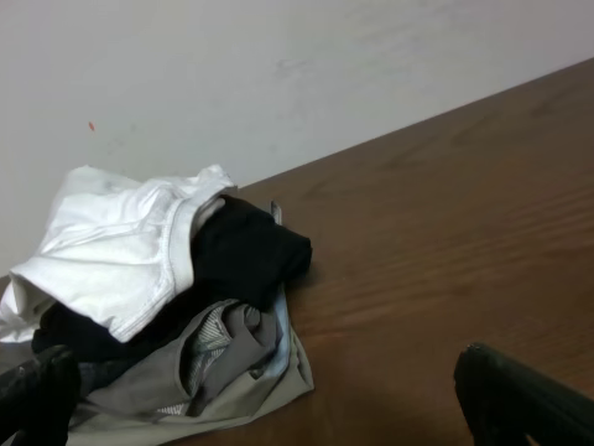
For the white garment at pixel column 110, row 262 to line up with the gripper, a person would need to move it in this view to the right.
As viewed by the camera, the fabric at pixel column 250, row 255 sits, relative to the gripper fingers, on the left.
